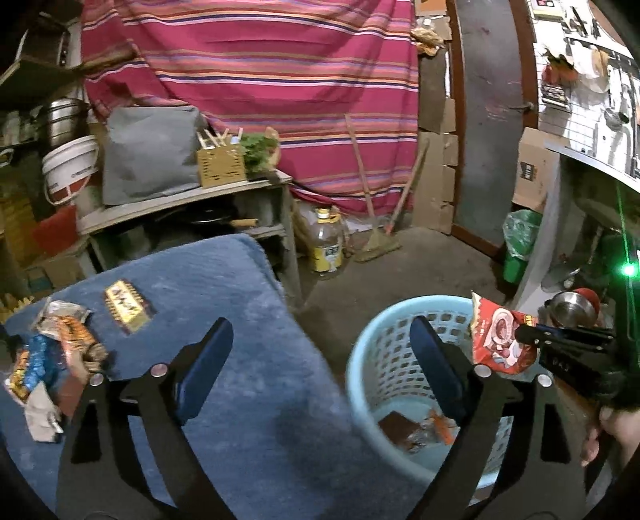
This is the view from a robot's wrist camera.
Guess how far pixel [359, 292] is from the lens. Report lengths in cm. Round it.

114 cm

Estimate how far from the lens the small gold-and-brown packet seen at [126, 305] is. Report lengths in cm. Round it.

28 cm

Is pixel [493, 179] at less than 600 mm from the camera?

No

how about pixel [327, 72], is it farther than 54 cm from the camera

Yes

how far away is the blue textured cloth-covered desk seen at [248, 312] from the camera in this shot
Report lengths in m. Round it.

0.30 m

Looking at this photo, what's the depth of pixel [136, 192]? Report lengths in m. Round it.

0.71 m

